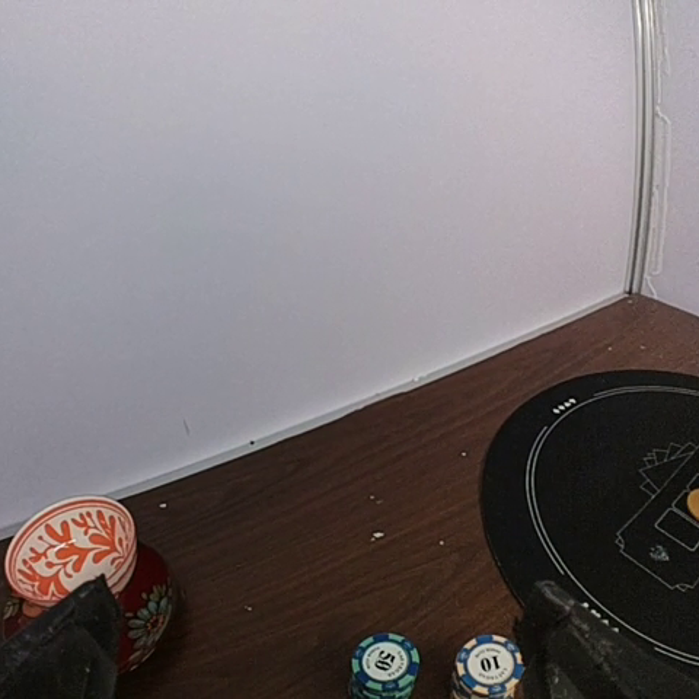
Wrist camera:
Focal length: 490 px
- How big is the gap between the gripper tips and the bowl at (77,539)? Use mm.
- 362mm
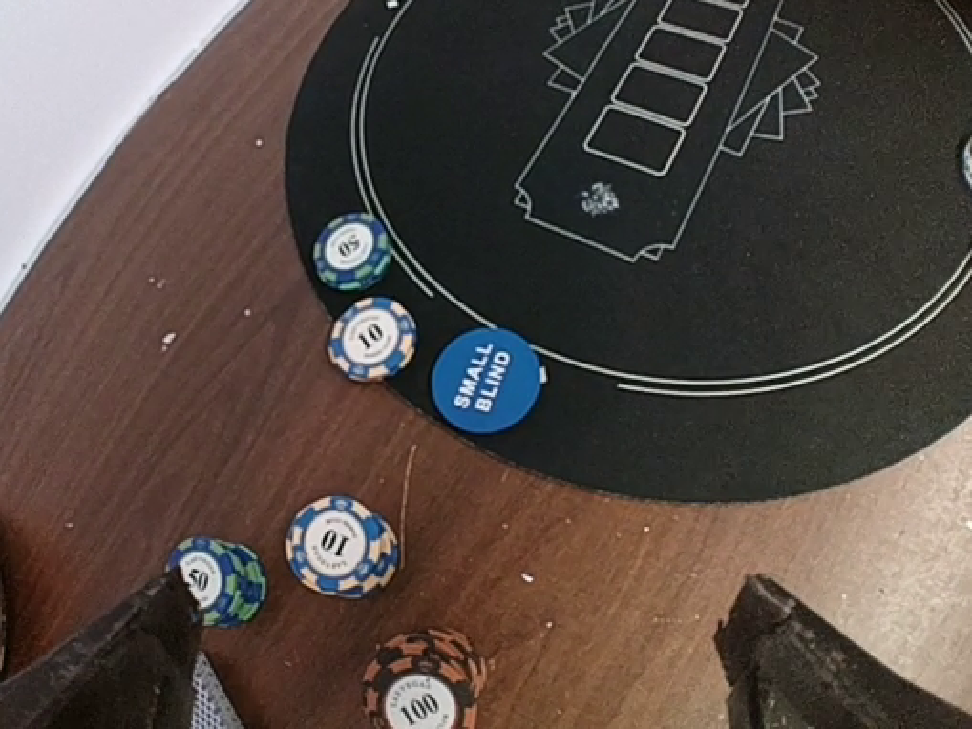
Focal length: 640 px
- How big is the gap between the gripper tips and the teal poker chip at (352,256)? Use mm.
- 243mm
